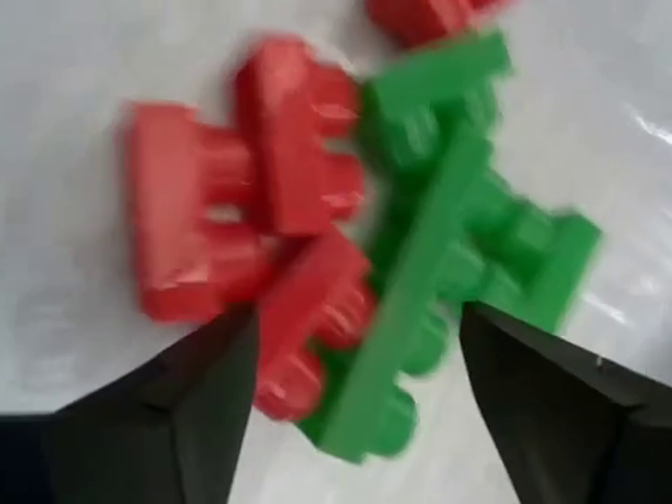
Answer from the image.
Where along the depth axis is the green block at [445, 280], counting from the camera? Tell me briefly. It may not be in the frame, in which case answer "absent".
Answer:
Looks like 16.7 cm.
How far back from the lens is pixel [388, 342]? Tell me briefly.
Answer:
About 15.6 cm.
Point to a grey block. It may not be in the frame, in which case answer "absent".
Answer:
absent
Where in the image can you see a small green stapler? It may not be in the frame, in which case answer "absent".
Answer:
absent
